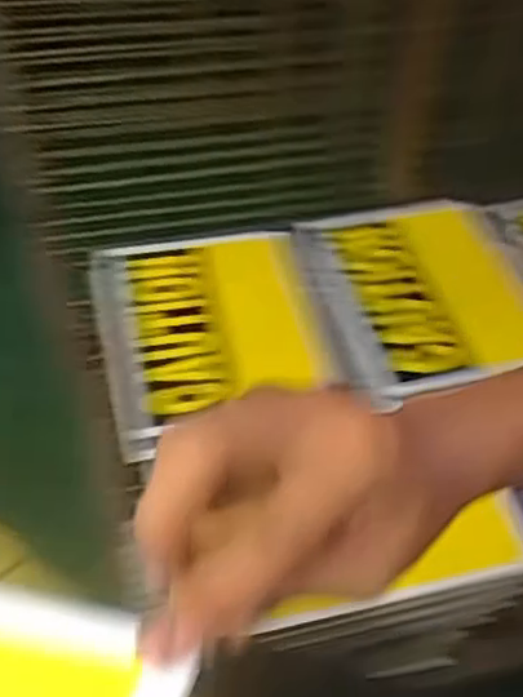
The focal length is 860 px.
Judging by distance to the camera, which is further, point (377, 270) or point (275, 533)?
point (377, 270)

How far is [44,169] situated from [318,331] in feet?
1.28

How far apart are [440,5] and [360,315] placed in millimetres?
394

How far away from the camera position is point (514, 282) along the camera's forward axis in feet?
4.01

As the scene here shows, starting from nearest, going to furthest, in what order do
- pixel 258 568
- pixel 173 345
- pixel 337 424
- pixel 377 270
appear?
pixel 258 568 < pixel 337 424 < pixel 173 345 < pixel 377 270

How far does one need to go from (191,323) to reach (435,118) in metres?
0.46

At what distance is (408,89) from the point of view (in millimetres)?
1181

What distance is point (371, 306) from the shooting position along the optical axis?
115.6cm

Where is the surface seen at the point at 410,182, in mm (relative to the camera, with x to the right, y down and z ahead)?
(220, -242, 1282)

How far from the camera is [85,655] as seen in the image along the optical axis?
246mm

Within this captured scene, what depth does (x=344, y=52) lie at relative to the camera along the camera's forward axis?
1093 mm

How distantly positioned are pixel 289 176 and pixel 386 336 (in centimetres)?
27.2

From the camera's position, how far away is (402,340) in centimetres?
111.5

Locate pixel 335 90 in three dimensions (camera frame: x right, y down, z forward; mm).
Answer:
(97, -328, 1138)

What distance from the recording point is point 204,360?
3.558 ft

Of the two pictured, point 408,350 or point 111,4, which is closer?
point 111,4

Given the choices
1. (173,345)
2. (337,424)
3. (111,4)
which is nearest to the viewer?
(337,424)

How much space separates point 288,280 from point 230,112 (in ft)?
0.75

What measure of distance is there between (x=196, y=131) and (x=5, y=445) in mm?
882

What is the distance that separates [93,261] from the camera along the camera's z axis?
4.028ft

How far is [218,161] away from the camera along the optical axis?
118.4 cm

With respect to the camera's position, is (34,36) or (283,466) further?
(34,36)

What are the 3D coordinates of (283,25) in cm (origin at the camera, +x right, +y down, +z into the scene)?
(2.8, -37.6, 104.9)
